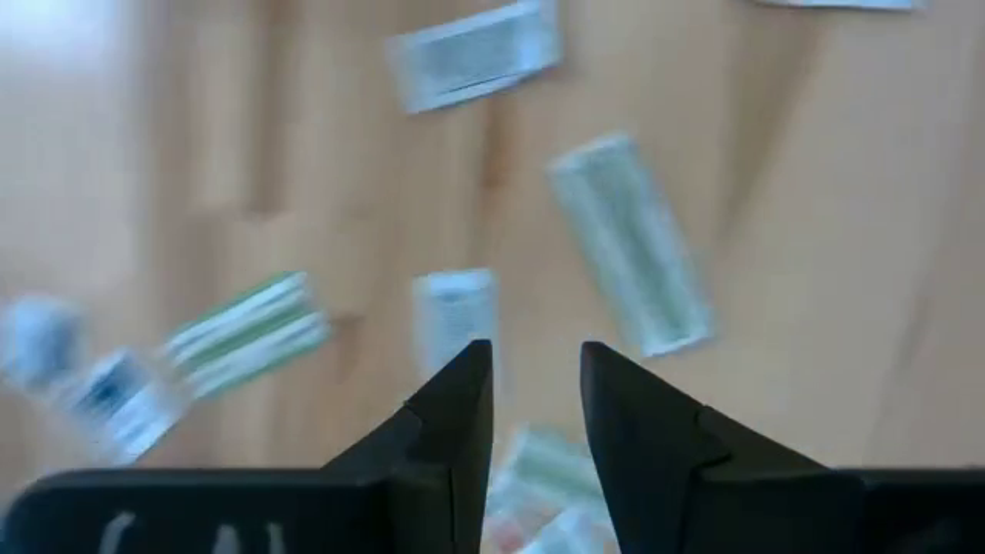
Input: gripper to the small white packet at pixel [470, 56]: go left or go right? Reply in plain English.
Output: The answer is left.
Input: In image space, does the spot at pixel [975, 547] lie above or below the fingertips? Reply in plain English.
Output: The spot at pixel [975, 547] appears below the fingertips in the image.
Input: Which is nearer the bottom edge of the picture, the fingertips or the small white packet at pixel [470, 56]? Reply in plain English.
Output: The fingertips are nearer the bottom of the picture than the small white packet at pixel [470, 56].
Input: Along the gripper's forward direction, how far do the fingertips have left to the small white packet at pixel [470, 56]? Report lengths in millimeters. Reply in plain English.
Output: 121 mm.
